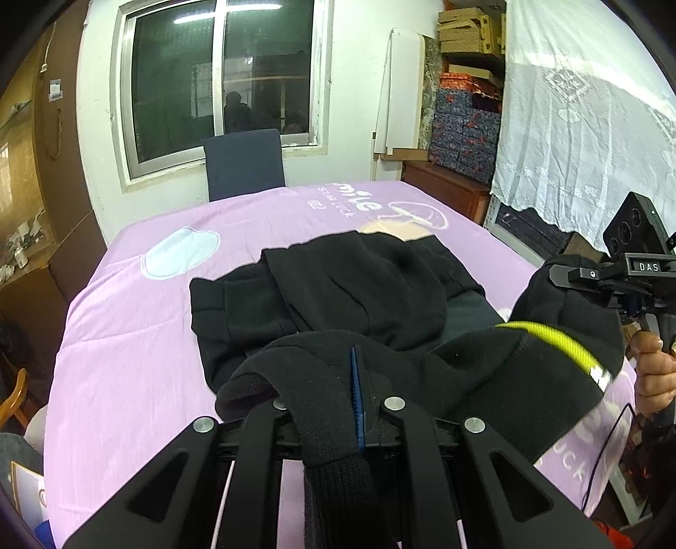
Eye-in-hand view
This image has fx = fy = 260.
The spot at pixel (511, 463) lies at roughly 4.9 centimetres from the camera.
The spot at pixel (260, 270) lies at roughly 32.2 centimetres from the camera.
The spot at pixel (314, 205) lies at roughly 58.7 centimetres from the camera.
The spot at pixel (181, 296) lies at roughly 33.3 centimetres from the camera.
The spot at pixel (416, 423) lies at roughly 7.3 centimetres from the camera.
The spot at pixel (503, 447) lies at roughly 5.6 centimetres from the camera.
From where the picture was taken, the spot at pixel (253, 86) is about 100.2 centimetres away.
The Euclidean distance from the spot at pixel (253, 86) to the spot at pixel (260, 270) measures 127.4 centimetres.
